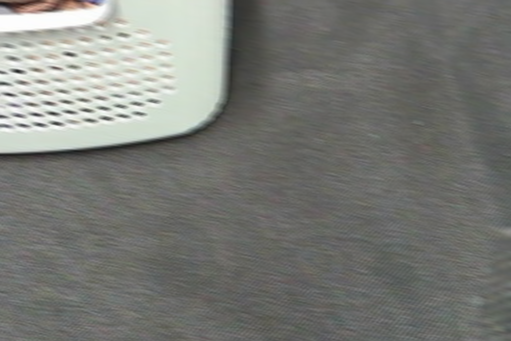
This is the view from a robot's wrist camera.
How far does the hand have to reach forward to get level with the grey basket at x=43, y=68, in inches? 9.8
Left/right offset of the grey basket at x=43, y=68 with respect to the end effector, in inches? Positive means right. -3.9
